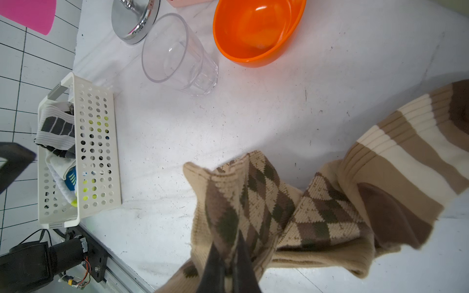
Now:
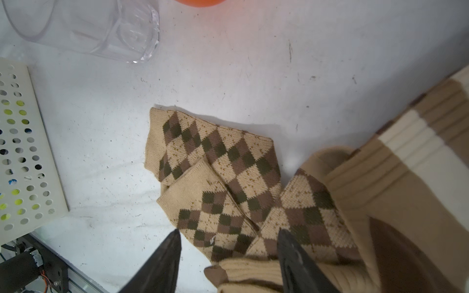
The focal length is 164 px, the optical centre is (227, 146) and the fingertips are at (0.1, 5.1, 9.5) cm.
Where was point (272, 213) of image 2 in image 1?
[303, 200]
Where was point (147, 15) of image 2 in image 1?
[212, 68]
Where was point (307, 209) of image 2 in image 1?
[327, 201]
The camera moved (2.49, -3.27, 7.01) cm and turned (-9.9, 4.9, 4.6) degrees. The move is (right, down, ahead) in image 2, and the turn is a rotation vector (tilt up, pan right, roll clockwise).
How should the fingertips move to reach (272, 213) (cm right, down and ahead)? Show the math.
Match in image 1: (303, 200)
Lens distortion: small
Without the rotation = (303, 200) rotated by (9.9, -4.9, -4.6) degrees = (287, 164)
Disparity in y = 164 - 213 = -49 px
Pixels from centre = 164 - 146 = 18 px
Depth = (focal length * move down - pixels from centre * move ahead) / disparity = (164 * (-3.27) - 18 * 7.01) / (-49) = (-536.28 - 126.18) / (-49) = -662.46 / (-49) = 13.5 cm
Right of the camera ≈ 3.7 cm
Down from the camera ≈ 5.2 cm
Offset = (right, down, depth) - fingertips = (3.7, 5.2, 13.5) - (0.1, 5.1, 9.5) = (3.6, 0.1, 4.0) cm
Would the fingertips close on that exact spot? no
